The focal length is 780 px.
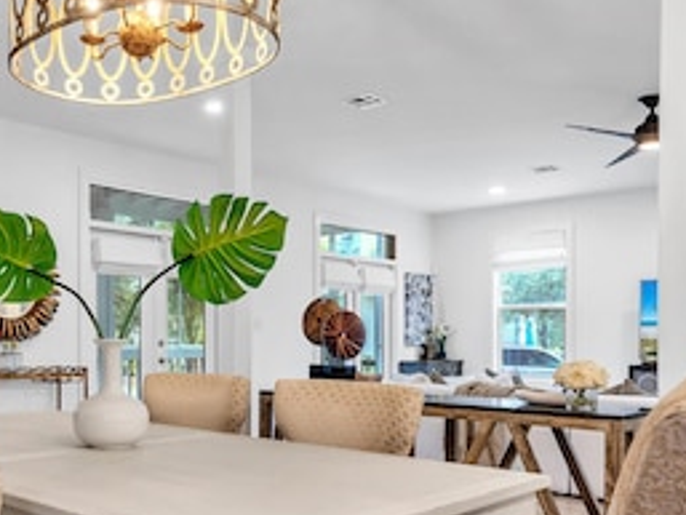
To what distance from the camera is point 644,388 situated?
6.05m

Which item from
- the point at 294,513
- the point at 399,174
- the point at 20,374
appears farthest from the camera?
the point at 399,174

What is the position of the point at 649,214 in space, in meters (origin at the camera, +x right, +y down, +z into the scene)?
(3.14, -0.39, 8.84)

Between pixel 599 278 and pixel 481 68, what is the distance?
4.79 metres

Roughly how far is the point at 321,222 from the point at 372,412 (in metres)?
6.17

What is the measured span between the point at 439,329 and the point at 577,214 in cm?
208

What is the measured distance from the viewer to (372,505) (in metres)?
1.46

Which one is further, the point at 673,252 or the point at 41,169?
the point at 41,169

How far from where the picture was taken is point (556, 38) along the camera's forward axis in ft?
14.8

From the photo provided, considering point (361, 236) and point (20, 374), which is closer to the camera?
point (20, 374)

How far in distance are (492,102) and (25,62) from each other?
3.09 meters

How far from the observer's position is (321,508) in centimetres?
144

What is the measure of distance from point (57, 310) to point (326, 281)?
138 inches

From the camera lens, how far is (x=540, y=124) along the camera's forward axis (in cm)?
625

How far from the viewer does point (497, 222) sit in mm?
9890

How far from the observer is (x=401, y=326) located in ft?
31.3

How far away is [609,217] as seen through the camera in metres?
9.10

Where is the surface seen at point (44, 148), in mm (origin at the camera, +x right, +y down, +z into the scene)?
(-2286, -819, 5746)

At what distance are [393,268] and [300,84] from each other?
471cm

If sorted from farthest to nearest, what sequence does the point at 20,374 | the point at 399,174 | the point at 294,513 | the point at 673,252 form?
the point at 399,174
the point at 20,374
the point at 673,252
the point at 294,513

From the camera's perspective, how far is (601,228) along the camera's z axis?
30.0 feet

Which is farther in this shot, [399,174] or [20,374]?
[399,174]

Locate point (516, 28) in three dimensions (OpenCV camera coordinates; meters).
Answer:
(0.85, -1.16, 4.34)
